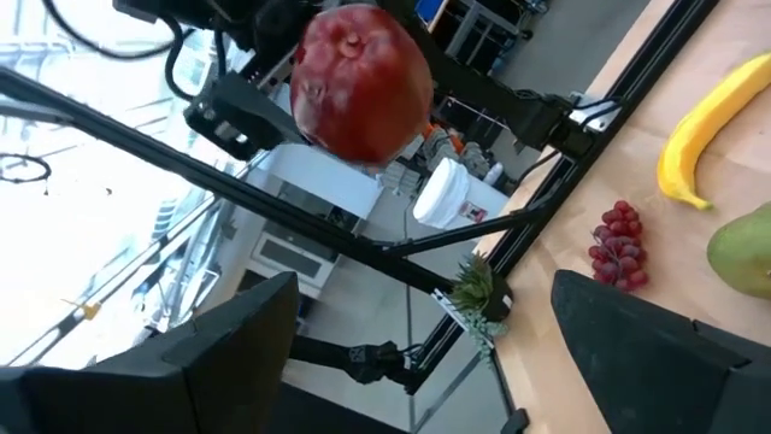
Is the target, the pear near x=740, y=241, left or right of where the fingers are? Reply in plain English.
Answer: In the photo, the pear near x=740, y=241 is found to the right of the gripper.
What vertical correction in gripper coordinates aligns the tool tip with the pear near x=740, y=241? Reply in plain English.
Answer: In the gripper frame, the vertical correction needed to align with the pear near x=740, y=241 is 0.072 m down.
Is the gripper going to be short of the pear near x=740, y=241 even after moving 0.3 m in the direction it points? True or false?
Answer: false
